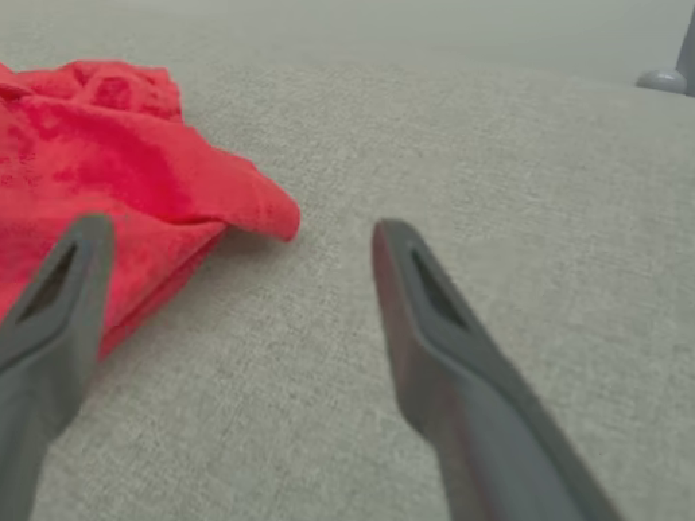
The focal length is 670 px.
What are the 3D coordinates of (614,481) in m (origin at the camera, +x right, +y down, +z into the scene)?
(0.068, 0.056, 0.187)

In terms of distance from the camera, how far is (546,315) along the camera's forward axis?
0.230 metres

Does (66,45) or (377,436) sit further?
(66,45)

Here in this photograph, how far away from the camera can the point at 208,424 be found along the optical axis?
0.195 meters

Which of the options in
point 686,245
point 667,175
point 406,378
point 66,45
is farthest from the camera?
point 66,45

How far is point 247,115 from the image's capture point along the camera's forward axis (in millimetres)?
329

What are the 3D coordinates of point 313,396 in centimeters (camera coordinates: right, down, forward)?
(-1.1, 4.0, 20.3)

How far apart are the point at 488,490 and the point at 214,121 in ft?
0.916

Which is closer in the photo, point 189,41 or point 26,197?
point 26,197

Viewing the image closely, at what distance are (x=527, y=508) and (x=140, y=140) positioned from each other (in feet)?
0.599

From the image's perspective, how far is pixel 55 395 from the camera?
0.259 ft

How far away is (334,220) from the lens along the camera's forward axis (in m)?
0.263

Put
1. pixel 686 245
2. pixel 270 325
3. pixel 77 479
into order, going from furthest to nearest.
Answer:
pixel 686 245, pixel 270 325, pixel 77 479

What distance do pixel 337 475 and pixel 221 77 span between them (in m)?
0.252

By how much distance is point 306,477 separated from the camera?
0.607ft

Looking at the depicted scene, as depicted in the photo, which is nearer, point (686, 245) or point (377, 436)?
point (377, 436)

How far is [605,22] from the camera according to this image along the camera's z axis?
2.027 feet

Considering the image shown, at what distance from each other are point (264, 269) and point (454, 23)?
1.721 feet

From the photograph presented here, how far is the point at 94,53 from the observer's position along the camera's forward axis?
394mm

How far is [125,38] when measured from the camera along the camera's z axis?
41.4 cm

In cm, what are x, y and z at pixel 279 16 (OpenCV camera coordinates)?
(-8.1, -29.7, 77.7)

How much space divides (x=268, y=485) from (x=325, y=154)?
0.160m

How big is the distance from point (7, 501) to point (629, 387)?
18.6 centimetres
